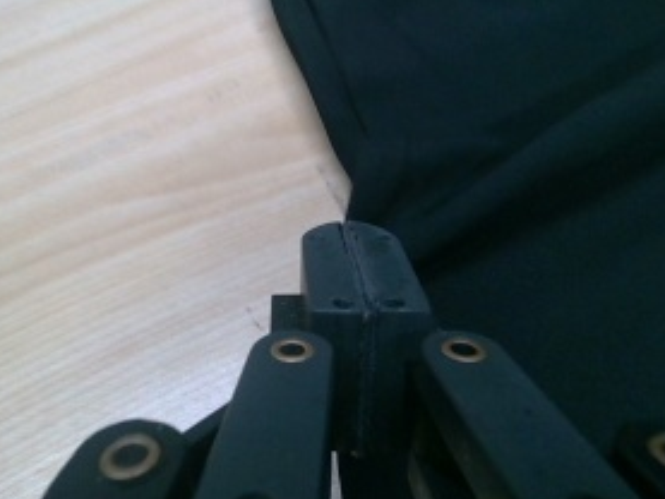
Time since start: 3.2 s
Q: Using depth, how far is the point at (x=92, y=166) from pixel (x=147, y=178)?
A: 0.025 metres
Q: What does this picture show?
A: A dark gripper is positioned over a light wood-grain surface, with a piece of dark fabric lying on the right.
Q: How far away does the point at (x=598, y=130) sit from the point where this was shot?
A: 0.179 metres
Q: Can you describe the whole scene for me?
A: The view looks down past a dark gripper with brass-coloured rings at its joints. Beneath it is a pale surface with a wood grain, visible mainly on the left. A large piece of dark cloth with some soft folds covers most of the right side.
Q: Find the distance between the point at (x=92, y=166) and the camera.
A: 0.195 metres
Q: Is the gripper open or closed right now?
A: The gripper is closed.
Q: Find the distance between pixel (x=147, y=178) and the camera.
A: 0.192 metres
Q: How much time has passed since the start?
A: 3.2 seconds
